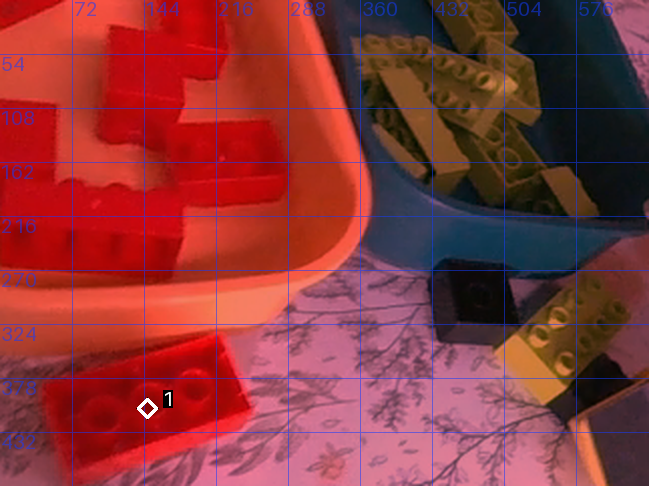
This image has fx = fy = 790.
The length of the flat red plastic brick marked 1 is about 6.5 centimetres.
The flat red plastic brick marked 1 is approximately 3.6 centimetres in width.
